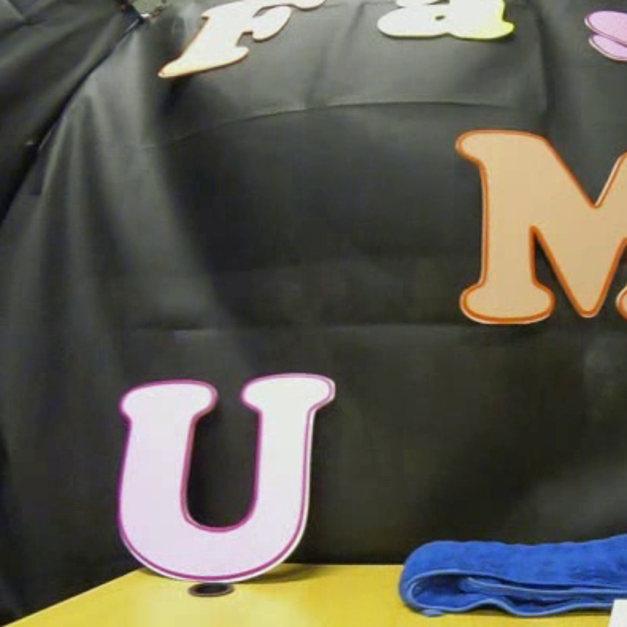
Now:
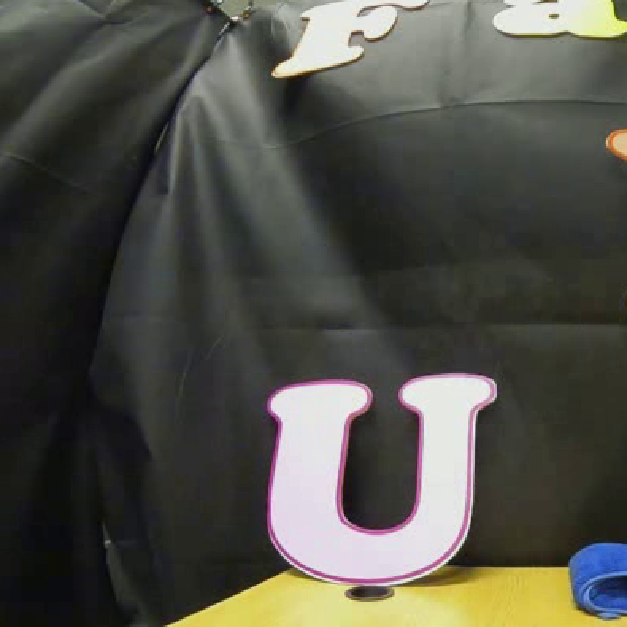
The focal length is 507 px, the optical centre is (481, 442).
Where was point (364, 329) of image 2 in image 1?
[212, 329]
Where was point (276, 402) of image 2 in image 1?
[128, 402]
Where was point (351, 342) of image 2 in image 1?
[200, 342]
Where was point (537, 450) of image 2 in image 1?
[376, 448]
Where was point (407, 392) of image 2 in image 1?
[249, 392]
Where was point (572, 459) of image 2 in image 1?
[407, 458]
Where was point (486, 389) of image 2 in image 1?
[325, 389]
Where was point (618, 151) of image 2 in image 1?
[466, 152]
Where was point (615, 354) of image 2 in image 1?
[453, 354]
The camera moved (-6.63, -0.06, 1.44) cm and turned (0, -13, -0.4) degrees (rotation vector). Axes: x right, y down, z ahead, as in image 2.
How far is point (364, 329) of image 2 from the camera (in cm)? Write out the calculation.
Same point in image 1: (212, 329)
Lens distortion: too large to triangulate
Depth ~ 71.2 cm
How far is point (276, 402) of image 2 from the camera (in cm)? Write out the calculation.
Same point in image 1: (128, 402)
Lens distortion: too large to triangulate
Depth ~ 71.9 cm
